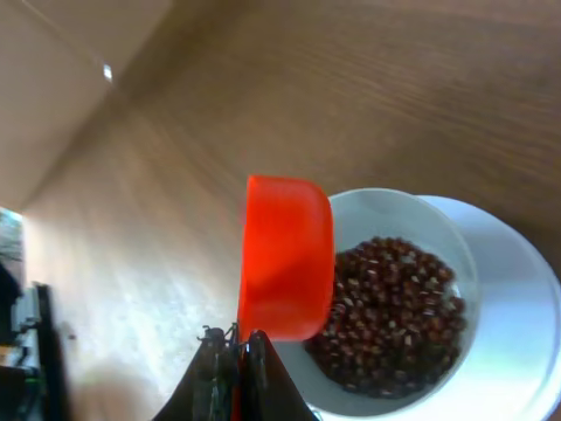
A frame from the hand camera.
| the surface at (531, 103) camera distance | 28 cm. |
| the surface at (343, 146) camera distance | 36 cm. |
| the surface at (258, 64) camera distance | 51 cm. |
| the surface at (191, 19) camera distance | 72 cm. |
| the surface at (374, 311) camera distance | 22 cm. |
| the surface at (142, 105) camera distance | 68 cm. |
